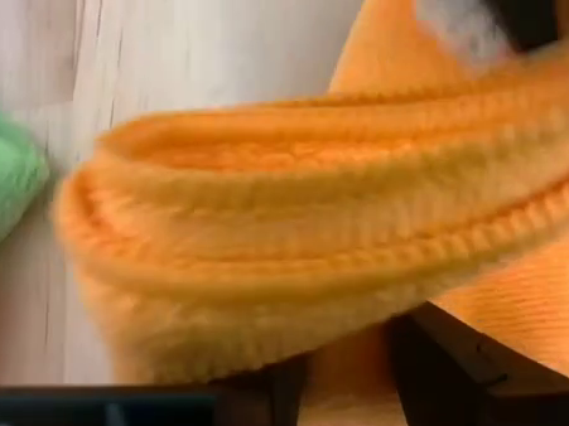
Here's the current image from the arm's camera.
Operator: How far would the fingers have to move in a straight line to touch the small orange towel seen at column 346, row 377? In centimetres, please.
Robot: 2.2 cm
